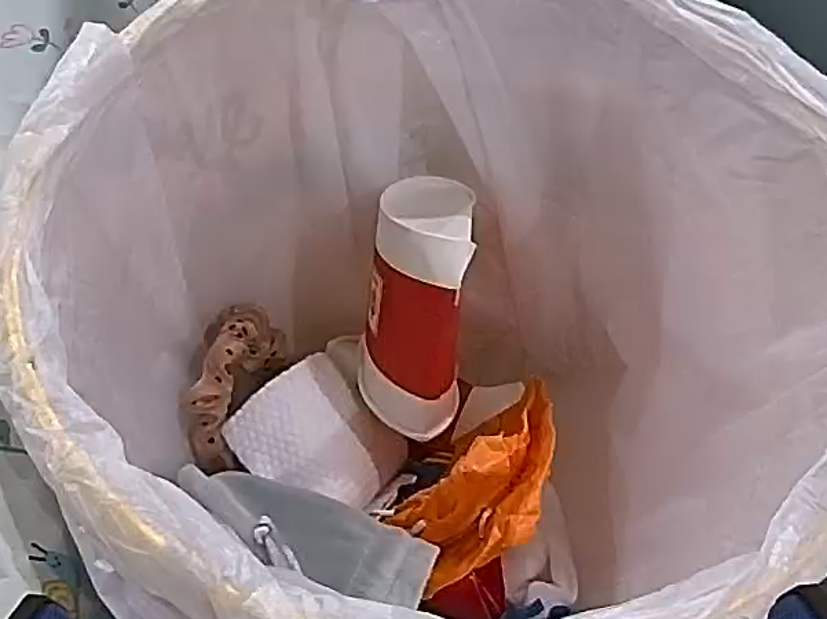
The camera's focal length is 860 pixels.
Q: I'm curious how long the red-and-white cup is. (in cm) Return JSON.
A: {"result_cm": 10.5}
Q: depth from camera for the grey drawstring pouch
(in cm) Return JSON.
A: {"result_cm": 29.6}
Q: How far is the red-and-white cup from where the picture was taken in cm? Return JSON.
A: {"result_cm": 31.1}
Q: Depth to the white bag, please. (in cm) Return JSON.
A: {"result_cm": 30.9}
